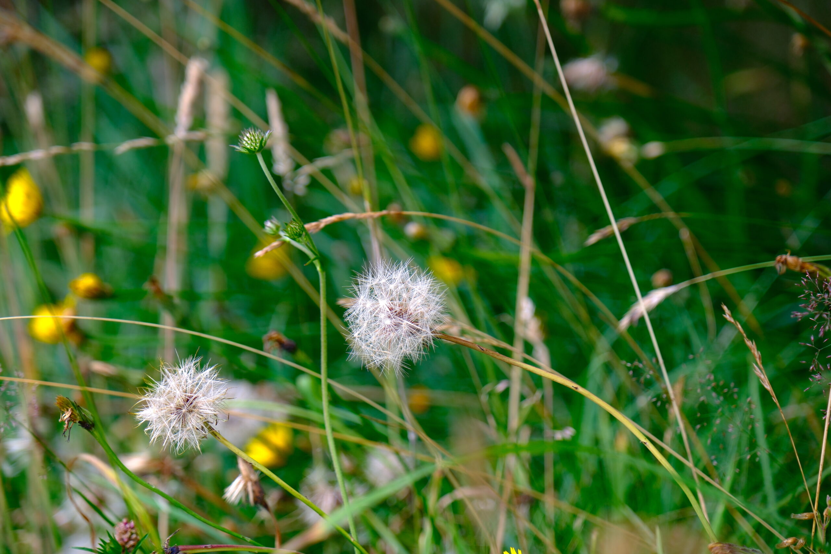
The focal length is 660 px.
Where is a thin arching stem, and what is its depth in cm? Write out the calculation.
Position in the image: (602, 405)
Endpoints: (440, 333), (717, 540)
Size in pixels = sqrt((717 - 440)**2 + (540 - 333)**2) = 346 px
Physical size ~ 11.0 cm
Distance = focal length * physical size / size in pixels = 660 * 11.0 / 346 = 21.0 cm
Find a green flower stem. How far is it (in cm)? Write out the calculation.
Position in the image: (323, 348)
Endpoints: (260, 152), (363, 551)
Size in pixels = sqrt((363 - 260)**2 + (551 - 152)**2) = 412 px
Physical size ~ 13.3 cm
Distance = focal length * physical size / size in pixels = 660 * 13.3 / 412 = 21.3 cm
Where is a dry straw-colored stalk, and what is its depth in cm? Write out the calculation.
Position in the image: (769, 388)
Endpoints: (723, 304), (814, 510)
Size in pixels = sqrt((814 - 723)**2 + (510 - 304)**2) = 225 px
Physical size ~ 7.5 cm
Distance = focal length * physical size / size in pixels = 660 * 7.5 / 225 = 22.0 cm
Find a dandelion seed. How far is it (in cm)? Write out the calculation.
Position in the image: (394, 314)
Endpoints: (372, 366), (412, 268)
Size in pixels = sqrt((412 - 372)**2 + (366 - 268)**2) = 106 px
Physical size ~ 3.6 cm
Distance = focal length * physical size / size in pixels = 660 * 3.6 / 106 = 22.4 cm
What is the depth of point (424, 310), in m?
0.216
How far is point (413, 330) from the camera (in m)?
0.215
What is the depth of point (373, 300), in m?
0.229
